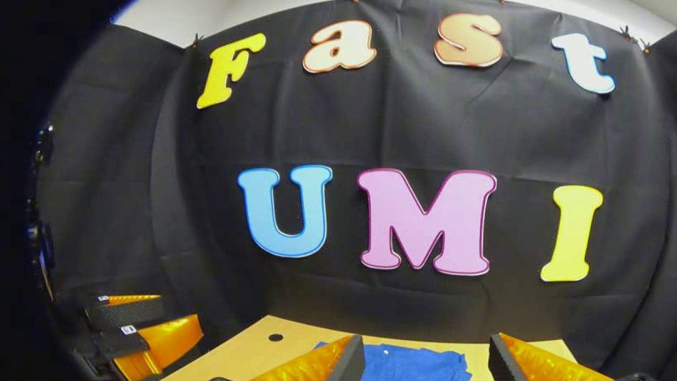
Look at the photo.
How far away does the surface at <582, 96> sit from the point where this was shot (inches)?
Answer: Roughly 18.9in
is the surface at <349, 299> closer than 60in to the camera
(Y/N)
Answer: Y
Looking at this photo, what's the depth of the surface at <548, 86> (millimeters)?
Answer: Roughly 524mm
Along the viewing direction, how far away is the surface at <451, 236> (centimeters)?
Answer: Roughly 62.5cm
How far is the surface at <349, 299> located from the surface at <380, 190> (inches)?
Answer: Roughly 16.1in
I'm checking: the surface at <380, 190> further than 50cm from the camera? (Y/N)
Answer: Y
